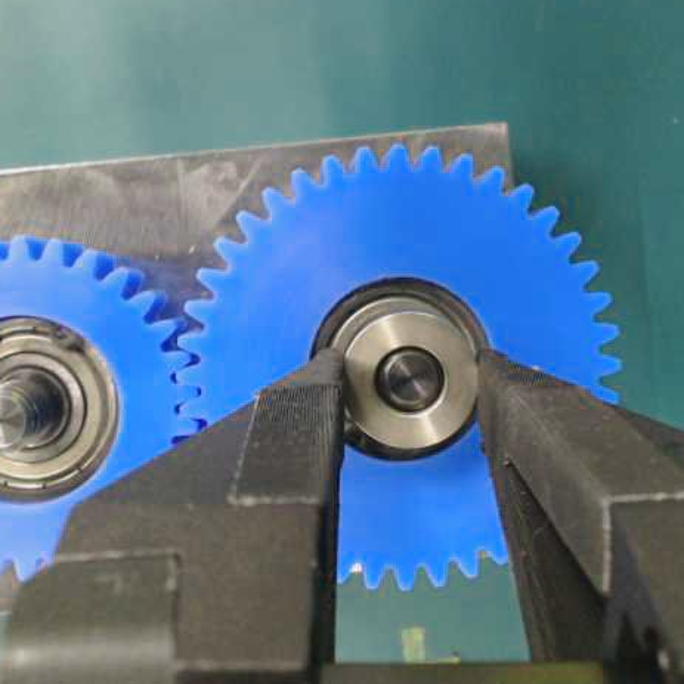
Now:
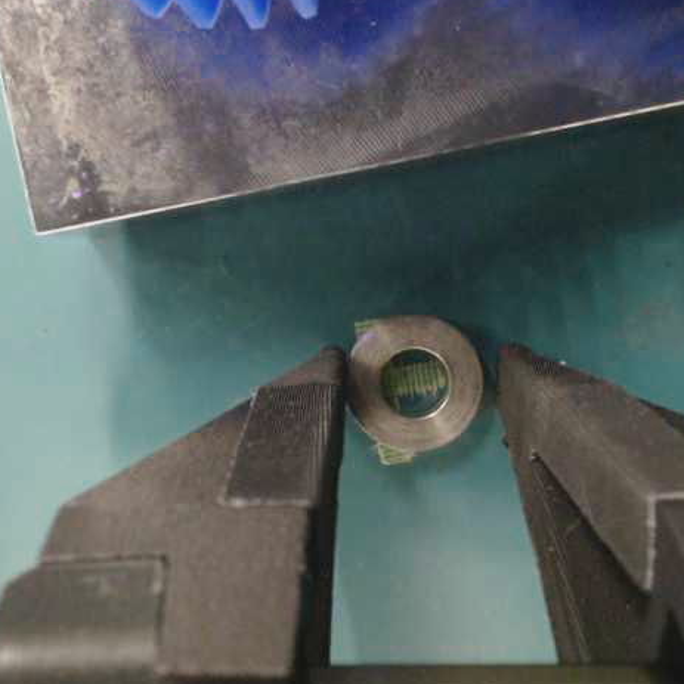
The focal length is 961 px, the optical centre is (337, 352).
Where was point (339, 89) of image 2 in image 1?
hidden
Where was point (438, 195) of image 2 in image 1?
hidden
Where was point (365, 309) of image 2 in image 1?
hidden
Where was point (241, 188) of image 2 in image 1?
hidden
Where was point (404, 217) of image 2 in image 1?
hidden
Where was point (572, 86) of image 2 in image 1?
hidden
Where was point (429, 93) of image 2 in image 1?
hidden
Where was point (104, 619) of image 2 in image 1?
on the gripper
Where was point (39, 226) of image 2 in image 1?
out of view
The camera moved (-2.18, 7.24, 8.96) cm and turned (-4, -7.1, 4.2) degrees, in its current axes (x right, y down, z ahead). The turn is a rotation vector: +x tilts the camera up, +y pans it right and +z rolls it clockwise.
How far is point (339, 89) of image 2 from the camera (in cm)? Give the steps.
Same point in image 1: hidden, so can't triangulate
Depth ≈ 14.6 cm
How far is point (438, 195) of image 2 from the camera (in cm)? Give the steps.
Same point in image 1: hidden, so can't triangulate
Depth ≈ 16.7 cm
